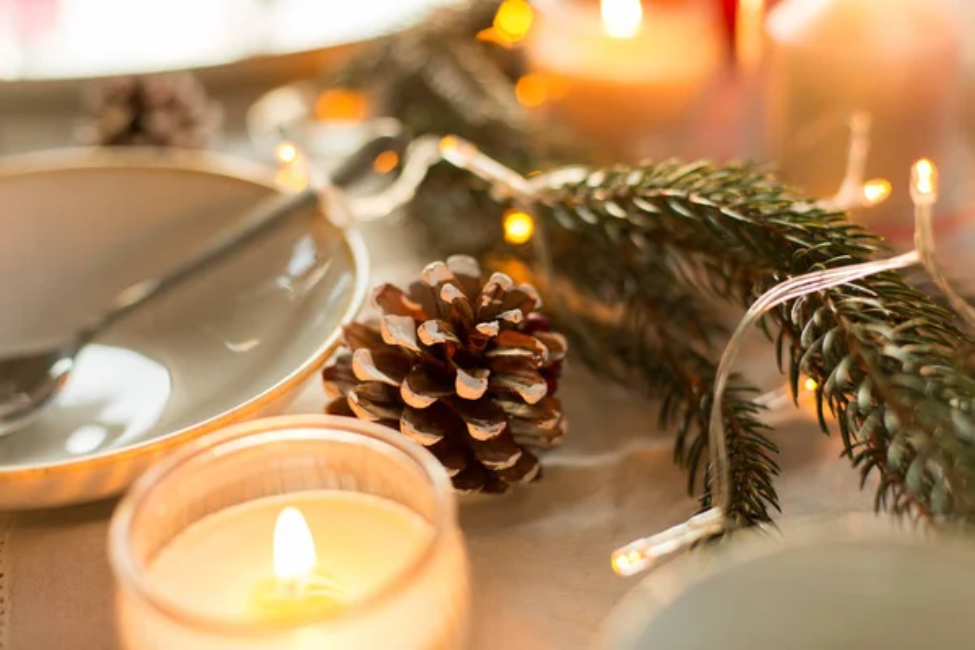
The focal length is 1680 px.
Edge to edge, the candle flame @ column 293, row 546 spans 8 mm.
Size-wise, of the candle flame @ column 293, row 546 and the candle holder rim @ column 257, row 437, the bigger one is the candle holder rim.
From one end to the other, the lit candle @ column 290, row 556 is roughly 57 mm.
